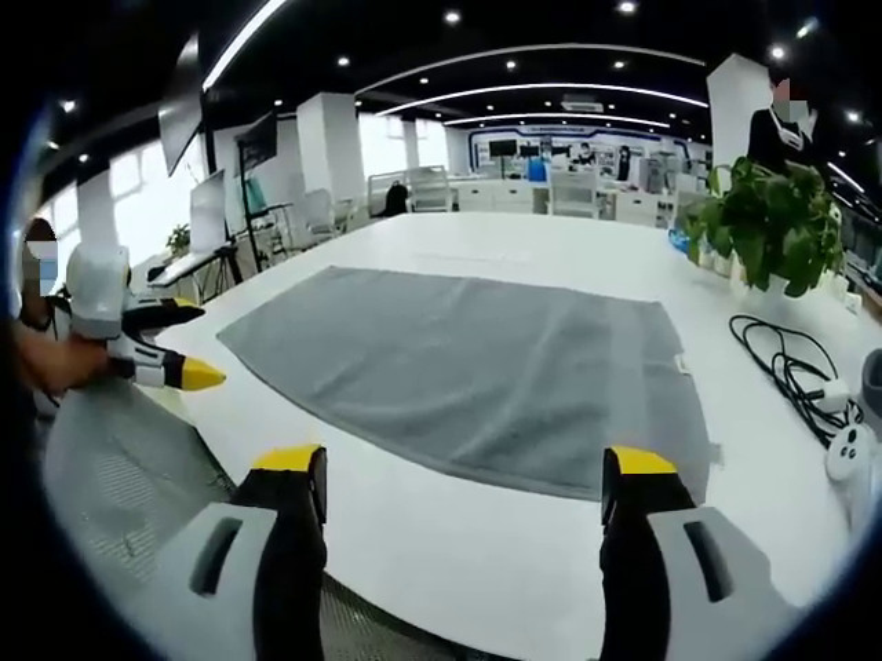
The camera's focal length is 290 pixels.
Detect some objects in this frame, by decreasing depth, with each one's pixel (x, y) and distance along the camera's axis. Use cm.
1. black monitor: [505, 148]; 511.5 cm
2. white office chair: [345, 211]; 346.9 cm
3. white office chair: [319, 205]; 316.8 cm
4. white office chair: [430, 187]; 287.9 cm
5. white cabinet: [498, 196]; 266.3 cm
6. white office chair: [571, 193]; 236.7 cm
7. white cabinet: [641, 208]; 206.9 cm
8. black monitor: [258, 145]; 136.9 cm
9. gray cloth: [511, 386]; 27.6 cm

